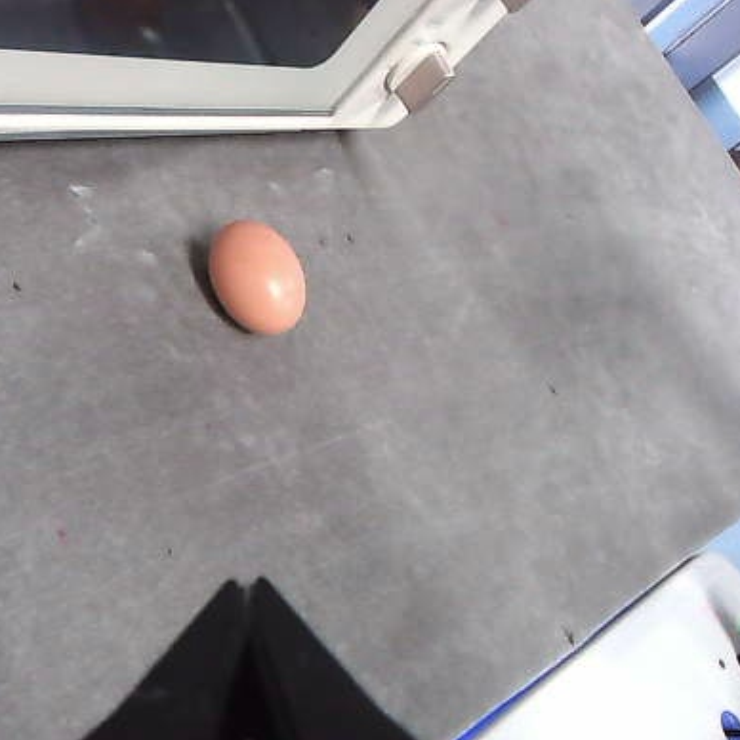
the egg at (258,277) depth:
16.3 in
